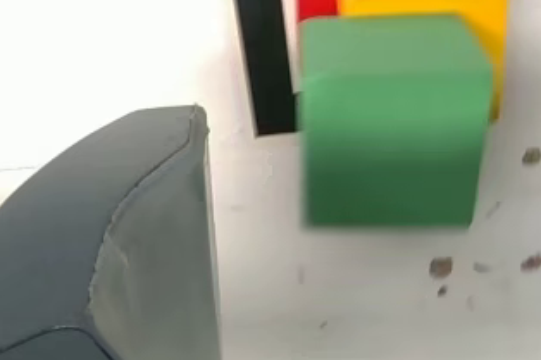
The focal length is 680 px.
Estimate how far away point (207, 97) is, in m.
0.278
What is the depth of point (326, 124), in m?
0.147
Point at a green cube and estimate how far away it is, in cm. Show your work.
Position in the image: (397, 95)
Edges: (300, 119), (488, 119)
Size in pixels = 488 - 300 = 188 px
Real size ~ 3.9 cm
Depth = focal length * real size / size in pixels = 680 * 3.9 / 188 = 14.1 cm
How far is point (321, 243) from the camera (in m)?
0.309
